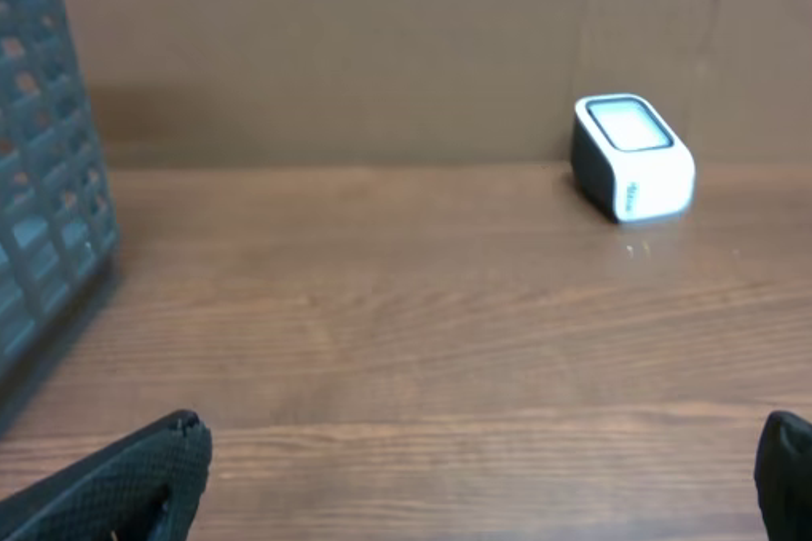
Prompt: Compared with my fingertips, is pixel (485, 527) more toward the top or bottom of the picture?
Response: bottom

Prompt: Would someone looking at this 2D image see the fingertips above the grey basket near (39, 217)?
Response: no

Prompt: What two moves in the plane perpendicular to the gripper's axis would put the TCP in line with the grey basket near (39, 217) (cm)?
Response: 25.5cm to the left, 3.9cm down

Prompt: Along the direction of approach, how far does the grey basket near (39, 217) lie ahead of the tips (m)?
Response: about 0.208m

